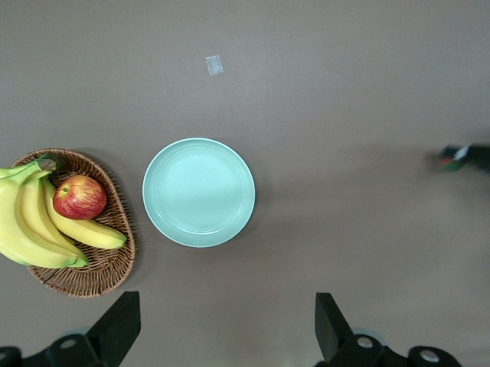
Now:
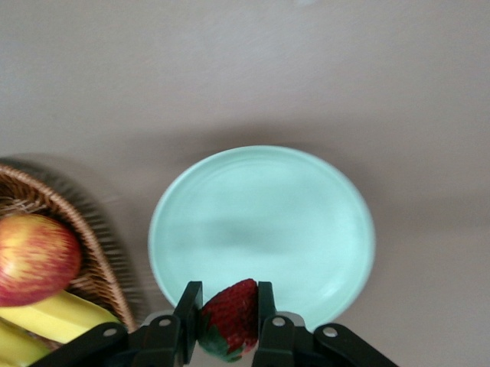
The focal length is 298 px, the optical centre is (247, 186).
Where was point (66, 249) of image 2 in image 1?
[101, 191]
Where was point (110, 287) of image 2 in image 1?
[121, 214]
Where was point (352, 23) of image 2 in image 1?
[235, 82]
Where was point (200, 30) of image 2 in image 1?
[166, 87]
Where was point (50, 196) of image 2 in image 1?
[94, 165]
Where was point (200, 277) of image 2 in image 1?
[166, 210]
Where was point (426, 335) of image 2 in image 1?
[298, 246]
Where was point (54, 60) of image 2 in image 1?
[98, 102]
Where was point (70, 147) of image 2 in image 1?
[102, 143]
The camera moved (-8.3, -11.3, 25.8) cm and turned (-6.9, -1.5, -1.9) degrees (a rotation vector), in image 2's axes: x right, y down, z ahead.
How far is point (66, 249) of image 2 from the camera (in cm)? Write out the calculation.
In image 1: (101, 191)
Lens distortion: small
With the camera's turn undone = (101, 191) rotated by (6.9, 1.5, 1.9) degrees = (110, 150)
Disparity in y = 150 - 249 = -99 px
Pixels from centre = 150 - 186 = -36 px
Depth = (focal length * move down - pixels from centre * move ahead) / disparity = (298 * (-11.3) - (-36) * 25.8) / (-99) = (-3367.4 - (-928.8)) / (-99) = -2438.6 / (-99) = 24.6 cm
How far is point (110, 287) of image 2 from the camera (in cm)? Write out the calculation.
In image 1: (121, 214)
Lens distortion: small
With the camera's turn undone = (121, 214) rotated by (6.9, 1.5, 1.9) degrees = (130, 174)
Disparity in y = 174 - 287 = -113 px
Pixels from centre = 174 - 186 = -12 px
Depth = (focal length * move down - pixels from centre * move ahead) / disparity = (298 * (-11.3) - (-12) * 25.8) / (-113) = (-3367.4 - (-309.6)) / (-113) = -3057.8 / (-113) = 27.1 cm
